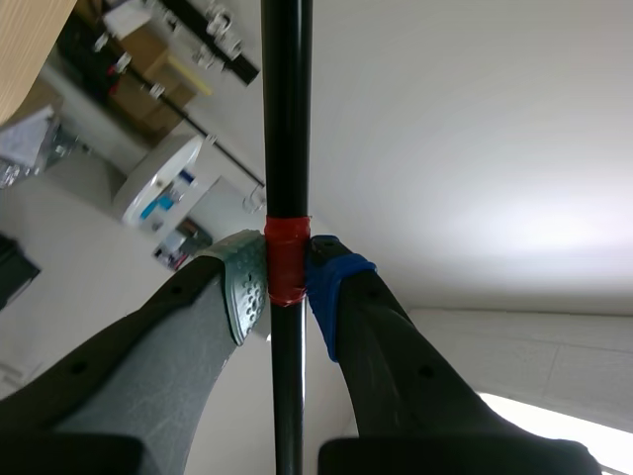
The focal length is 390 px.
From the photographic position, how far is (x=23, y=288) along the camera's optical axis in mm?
1752

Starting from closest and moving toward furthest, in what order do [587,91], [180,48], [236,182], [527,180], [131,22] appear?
[587,91] < [527,180] < [131,22] < [180,48] < [236,182]

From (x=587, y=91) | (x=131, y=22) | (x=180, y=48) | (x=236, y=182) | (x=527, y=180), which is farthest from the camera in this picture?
(x=236, y=182)

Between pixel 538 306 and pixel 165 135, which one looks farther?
pixel 165 135

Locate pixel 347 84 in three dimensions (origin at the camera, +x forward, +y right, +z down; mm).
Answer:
(1499, 97, -585)

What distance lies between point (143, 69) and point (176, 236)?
34.98 inches

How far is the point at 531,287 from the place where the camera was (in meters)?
1.855

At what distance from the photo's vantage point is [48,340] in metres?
1.879

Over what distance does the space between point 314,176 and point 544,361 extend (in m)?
1.469

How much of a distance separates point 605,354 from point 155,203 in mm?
2277

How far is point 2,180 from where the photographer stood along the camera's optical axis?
1573mm

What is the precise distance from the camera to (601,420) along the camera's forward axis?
4.717 feet

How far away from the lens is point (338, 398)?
8.542 feet

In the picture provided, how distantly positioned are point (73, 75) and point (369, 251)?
1892mm

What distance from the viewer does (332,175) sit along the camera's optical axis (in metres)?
2.077

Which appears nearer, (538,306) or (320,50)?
(320,50)

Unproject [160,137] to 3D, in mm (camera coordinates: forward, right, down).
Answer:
(2152, -905, -549)

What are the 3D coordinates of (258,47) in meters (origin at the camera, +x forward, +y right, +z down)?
(1.586, -0.264, -0.776)

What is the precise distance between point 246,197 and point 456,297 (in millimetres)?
1455

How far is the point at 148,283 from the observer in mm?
2143

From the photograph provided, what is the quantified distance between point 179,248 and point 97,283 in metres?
0.453

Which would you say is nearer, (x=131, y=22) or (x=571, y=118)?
(x=571, y=118)

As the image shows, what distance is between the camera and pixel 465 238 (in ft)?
6.096
